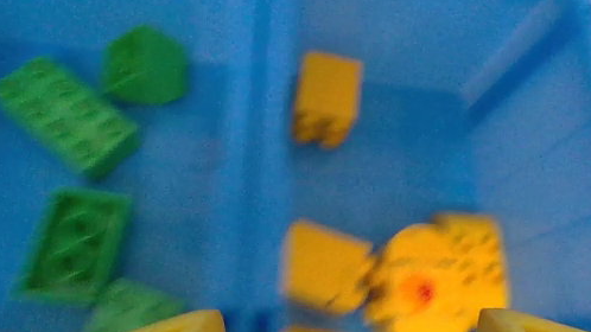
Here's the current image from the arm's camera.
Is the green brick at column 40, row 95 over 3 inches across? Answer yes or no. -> no
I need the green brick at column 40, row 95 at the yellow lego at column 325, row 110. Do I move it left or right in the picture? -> right
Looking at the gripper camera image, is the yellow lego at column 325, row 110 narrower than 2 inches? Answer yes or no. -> yes
